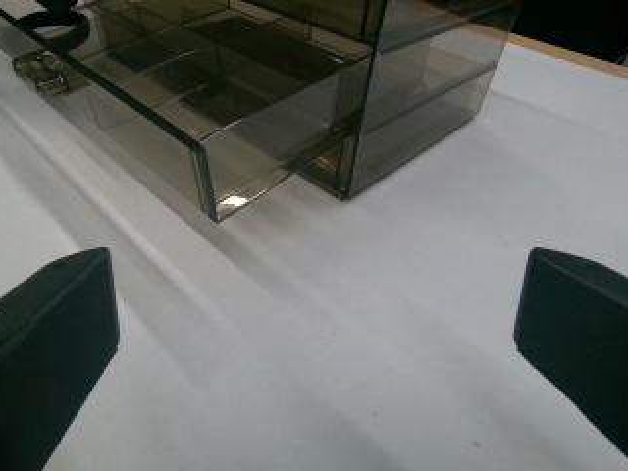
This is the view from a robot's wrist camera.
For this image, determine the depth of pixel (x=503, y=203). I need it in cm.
21.7 cm
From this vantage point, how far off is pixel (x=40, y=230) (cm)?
17.2 cm
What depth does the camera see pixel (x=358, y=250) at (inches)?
7.2 in
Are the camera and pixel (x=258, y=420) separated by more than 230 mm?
no
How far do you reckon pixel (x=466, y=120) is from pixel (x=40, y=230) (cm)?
24.1 cm
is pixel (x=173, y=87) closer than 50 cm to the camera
yes
